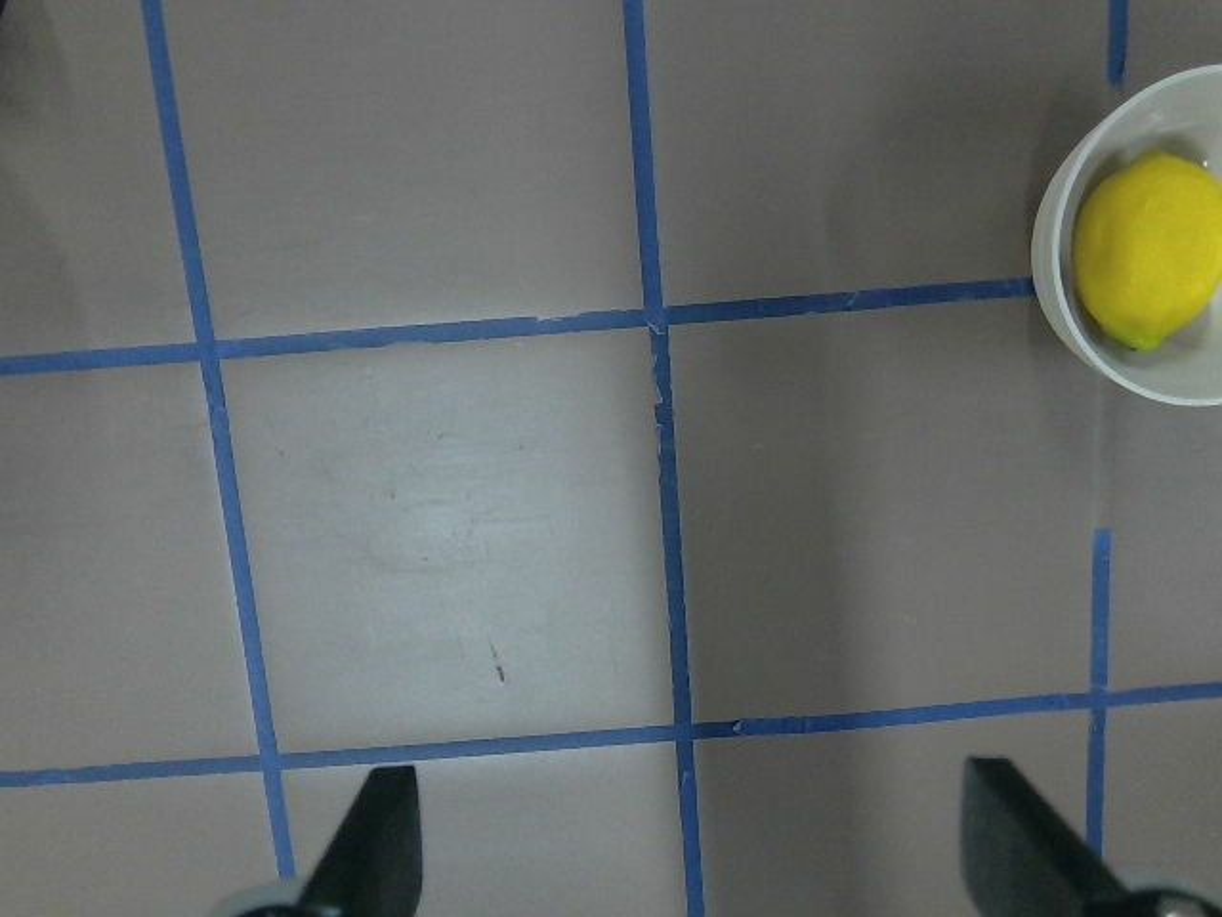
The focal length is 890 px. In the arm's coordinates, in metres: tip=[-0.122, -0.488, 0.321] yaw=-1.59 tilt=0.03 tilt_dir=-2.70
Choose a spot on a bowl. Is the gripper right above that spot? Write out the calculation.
Bowl: pixel (1173, 115)
Going straight down, the gripper lands at: (635, 483)
Gap right in the image ≈ 0.256 m
Gap up in the image ≈ 0.178 m
Image right, in the arm's axes = (cos(yaw), sin(yaw)) = (cos(-1.59), sin(-1.59)) = (-0.019, -1.000)
Image up, in the arm's axes = (-sin(yaw), cos(yaw)) = (1.000, -0.019)
Move = gap right × image right + gap up × image up = 0.256 × (-0.019, -1.000) + 0.178 × (1.000, -0.019) = (0.173, -0.259) m
New position = tip + move = (-0.122, -0.488) + (0.173, -0.259) = (0.051, -0.747) m
Distance to move = √(0.173² + (-0.259)²) = 0.311 m
Lined up (within 0.02 m)? 0.311 ≥ 0.02, so no
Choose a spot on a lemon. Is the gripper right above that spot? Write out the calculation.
Lemon: pixel (1148, 234)
Going straight down, the gripper lands at: (635, 483)
Gap right in the image ≈ 0.236 m
Gap up in the image ≈ 0.122 m
Image right, in the arm's axes = (cos(yaw), sin(yaw)) = (cos(-1.59), sin(-1.59)) = (-0.019, -1.000)
Image up, in the arm's axes = (-sin(yaw), cos(yaw)) = (1.000, -0.019)
Move = gap right × image right + gap up × image up = 0.236 × (-0.019, -1.000) + 0.122 × (1.000, -0.019) = (0.118, -0.238) m
New position = tip + move = (-0.122, -0.488) + (0.118, -0.238) = (-0.004, -0.726) m
Distance to move = √(0.118² + (-0.238)²) = 0.266 m
Lined up (within 0.02 m)? 0.266 ≥ 0.02, so no
